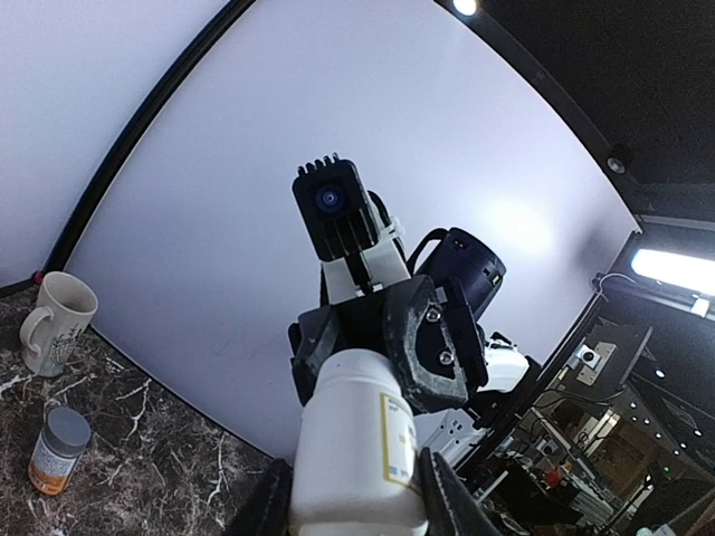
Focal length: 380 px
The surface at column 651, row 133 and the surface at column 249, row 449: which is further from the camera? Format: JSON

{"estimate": "surface at column 651, row 133"}

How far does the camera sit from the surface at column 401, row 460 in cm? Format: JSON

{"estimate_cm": 8.2}

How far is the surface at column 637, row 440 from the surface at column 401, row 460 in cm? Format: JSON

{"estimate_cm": 604.6}

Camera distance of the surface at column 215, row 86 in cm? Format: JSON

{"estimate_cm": 64.1}

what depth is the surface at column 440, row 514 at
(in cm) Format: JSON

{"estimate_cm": 6.5}

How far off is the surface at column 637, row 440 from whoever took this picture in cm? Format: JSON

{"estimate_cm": 391.7}

